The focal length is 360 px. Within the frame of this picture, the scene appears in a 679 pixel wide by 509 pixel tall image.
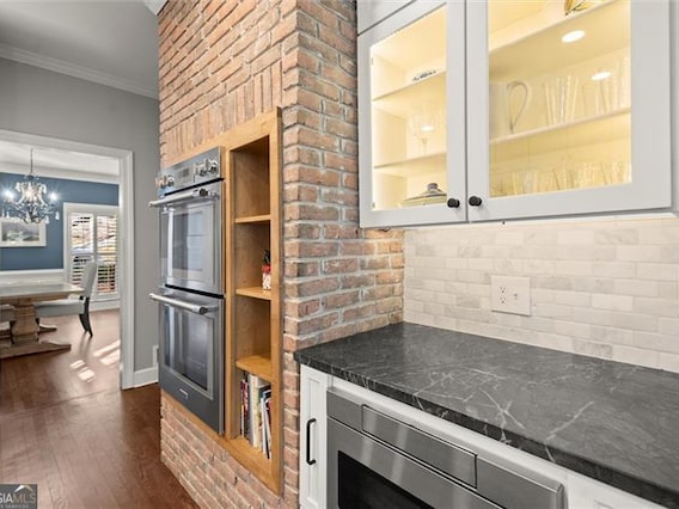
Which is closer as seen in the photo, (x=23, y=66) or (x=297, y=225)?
(x=297, y=225)

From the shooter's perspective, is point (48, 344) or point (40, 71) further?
point (48, 344)

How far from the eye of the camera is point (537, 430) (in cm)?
74

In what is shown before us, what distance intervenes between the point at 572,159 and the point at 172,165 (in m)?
1.88

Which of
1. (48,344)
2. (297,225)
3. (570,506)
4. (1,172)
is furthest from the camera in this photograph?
(1,172)

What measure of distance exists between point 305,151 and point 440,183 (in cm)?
50

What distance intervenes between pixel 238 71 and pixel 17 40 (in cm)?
245

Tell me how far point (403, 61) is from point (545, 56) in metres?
0.53

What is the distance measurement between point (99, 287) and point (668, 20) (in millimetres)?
9238

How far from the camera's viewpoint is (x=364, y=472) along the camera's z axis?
109cm

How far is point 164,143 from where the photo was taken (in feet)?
7.31

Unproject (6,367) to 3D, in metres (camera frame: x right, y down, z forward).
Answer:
(-3.58, 1.22, 3.96)

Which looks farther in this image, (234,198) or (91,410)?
(91,410)

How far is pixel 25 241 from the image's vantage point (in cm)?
698

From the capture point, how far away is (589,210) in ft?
3.03

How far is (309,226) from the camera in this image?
133 centimetres

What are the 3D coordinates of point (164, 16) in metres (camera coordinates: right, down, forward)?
(-1.07, -1.45, 2.23)

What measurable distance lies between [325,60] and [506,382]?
127 cm

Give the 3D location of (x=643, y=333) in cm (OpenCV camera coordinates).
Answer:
(93, 24, 109)

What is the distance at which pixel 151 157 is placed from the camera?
3584 mm

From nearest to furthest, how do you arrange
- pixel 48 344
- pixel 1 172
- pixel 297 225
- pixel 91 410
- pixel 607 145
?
pixel 607 145
pixel 297 225
pixel 91 410
pixel 48 344
pixel 1 172

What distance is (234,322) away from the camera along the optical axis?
1602mm

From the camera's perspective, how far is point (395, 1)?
1.32 meters
